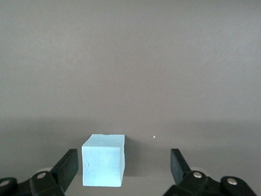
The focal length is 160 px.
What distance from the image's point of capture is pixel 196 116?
0.923ft

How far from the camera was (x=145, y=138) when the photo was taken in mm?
287

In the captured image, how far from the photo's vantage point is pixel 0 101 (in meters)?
0.284

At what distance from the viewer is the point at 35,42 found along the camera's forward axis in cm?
27.3

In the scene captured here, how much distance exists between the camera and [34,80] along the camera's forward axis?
0.279 meters

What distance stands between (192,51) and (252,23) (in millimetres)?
110

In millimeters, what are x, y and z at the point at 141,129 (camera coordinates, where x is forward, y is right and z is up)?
(285, 18, -56)

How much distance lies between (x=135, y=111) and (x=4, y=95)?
239 millimetres

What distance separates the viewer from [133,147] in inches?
11.37

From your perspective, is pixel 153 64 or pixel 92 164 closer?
pixel 92 164

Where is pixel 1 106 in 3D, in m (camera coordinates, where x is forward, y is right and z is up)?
(0.284, -0.236, -0.013)

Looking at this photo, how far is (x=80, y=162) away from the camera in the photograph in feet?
0.959

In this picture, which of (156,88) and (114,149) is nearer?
(114,149)

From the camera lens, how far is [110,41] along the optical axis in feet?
0.887

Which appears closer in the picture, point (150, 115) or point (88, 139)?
point (88, 139)

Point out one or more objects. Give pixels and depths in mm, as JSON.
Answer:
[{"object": "blue block", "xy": [103, 160], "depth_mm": 232}]

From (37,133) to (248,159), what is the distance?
0.393 metres

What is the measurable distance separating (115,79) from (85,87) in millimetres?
55
